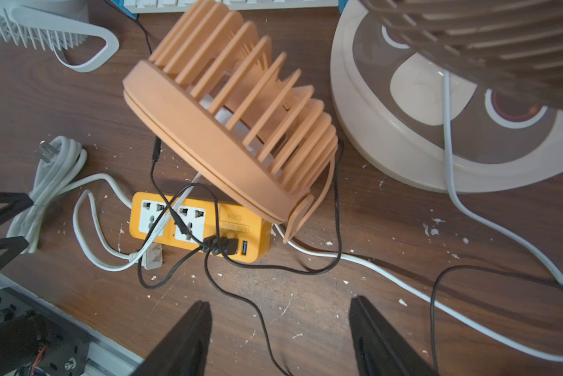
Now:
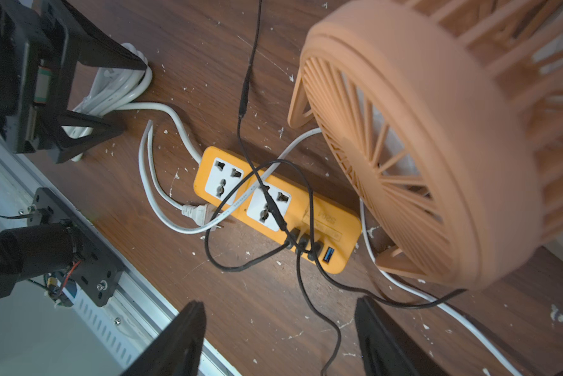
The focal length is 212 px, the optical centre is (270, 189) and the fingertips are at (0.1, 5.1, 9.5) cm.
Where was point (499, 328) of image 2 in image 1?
[397, 259]
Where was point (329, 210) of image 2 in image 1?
[234, 210]
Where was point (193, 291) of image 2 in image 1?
[155, 333]
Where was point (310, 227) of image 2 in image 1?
[217, 228]
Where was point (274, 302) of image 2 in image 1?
[225, 312]
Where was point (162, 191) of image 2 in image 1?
[110, 249]
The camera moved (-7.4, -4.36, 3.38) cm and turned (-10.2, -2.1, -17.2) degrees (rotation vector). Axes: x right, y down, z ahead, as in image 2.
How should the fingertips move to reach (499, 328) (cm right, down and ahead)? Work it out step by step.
Match in image 1: (397, 259)
Lens distortion: small
With the camera's turn undone = (397, 259) rotated by (10.2, 2.1, 17.2) degrees = (380, 254)
Parallax in x = 380 - 499 = -119 px
Pixels from centre = 380 - 270 = 110 px
Depth = (focal length * move right - pixels from centre * move ahead) / parallax = (212 * (-7.4) - 110 * 3.38) / (-119) = (-1568.8 - 371.8) / (-119) = -1940.6 / (-119) = 16.3 cm
Right of the camera ~ 17.7 cm
Down from the camera ~ 10.0 cm
Offset = (right, down, depth) - fingertips = (17.7, 10.0, 16.3) - (0.1, 5.1, 9.5) = (17.6, 4.9, 6.8) cm
Is that point where the fingertips would close? no
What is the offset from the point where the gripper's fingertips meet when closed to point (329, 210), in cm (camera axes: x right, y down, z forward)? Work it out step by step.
Match in image 1: (234, 210)
Lens distortion: small
With the camera's turn undone = (234, 210) rotated by (10.2, 2.1, 17.2) degrees = (243, 162)
Parallax in x = 243 - 329 = -86 px
Pixels from centre = 243 - 270 = -27 px
Depth = (focal length * move right - pixels from centre * move ahead) / parallax = (212 * (-7.4) - (-27) * 3.38) / (-86) = (-1568.8 - (-91.26)) / (-86) = -1477.54 / (-86) = 17.2 cm
Right of the camera = (x - centre x) * depth / focal length = (329 - 270) * 17.2 / 212 = 4.8 cm
Down from the camera = (y - centre y) * depth / focal length = (210 - 189) * 17.2 / 212 = 1.7 cm
Offset = (right, down, depth) - fingertips = (4.8, 1.7, 17.2) - (0.1, 5.1, 9.5) = (4.7, -3.4, 7.7) cm
Is that point where the fingertips would close? no
